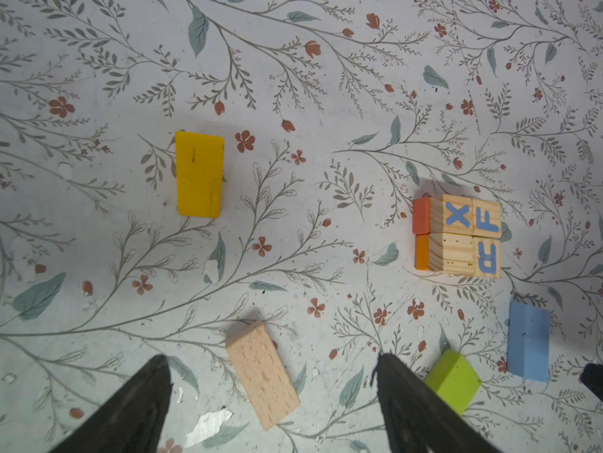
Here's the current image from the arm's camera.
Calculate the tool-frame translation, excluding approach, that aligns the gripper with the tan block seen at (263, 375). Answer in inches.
To center the tan block seen at (263, 375) on the tool axis, the gripper moves 0.3 in left and 3.0 in down.
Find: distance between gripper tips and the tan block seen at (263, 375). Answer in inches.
Distance from the claw tips to the tan block seen at (263, 375) is estimated at 3.6 in.
